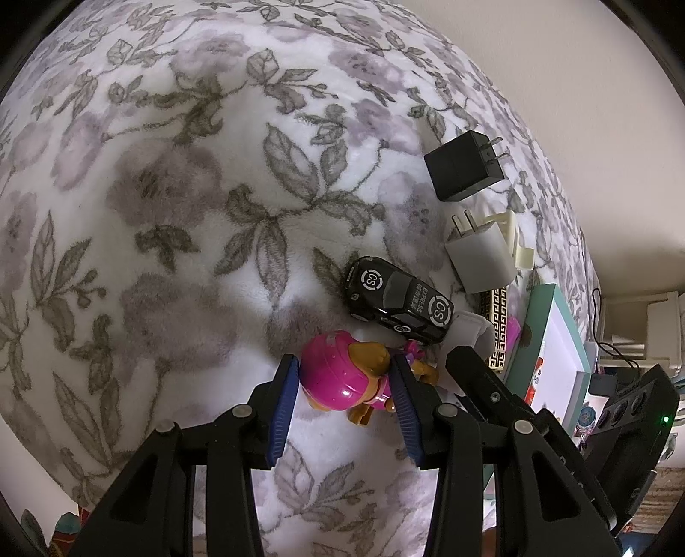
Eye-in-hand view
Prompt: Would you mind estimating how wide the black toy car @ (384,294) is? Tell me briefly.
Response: Best guess: 3.2 centimetres.

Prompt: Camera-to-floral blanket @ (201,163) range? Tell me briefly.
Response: Looks like 11.8 centimetres.

